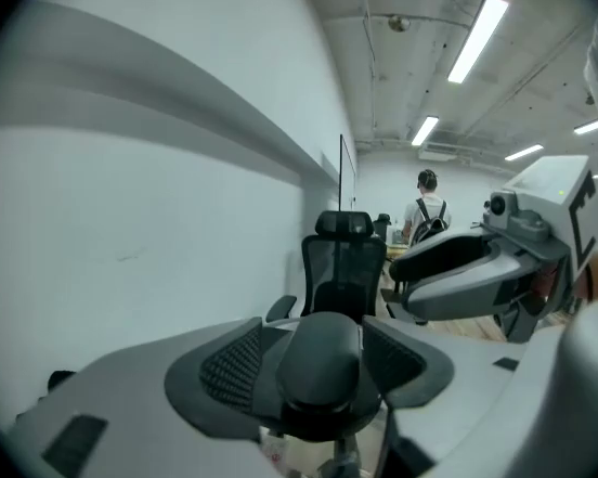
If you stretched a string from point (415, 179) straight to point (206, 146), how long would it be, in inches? 184.4 in
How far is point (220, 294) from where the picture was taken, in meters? 0.587 m
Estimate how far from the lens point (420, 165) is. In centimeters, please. 345.9 cm
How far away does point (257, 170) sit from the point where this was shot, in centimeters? 73.3 cm
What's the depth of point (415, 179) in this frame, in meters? 3.518 m
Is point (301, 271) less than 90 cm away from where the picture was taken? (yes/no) no
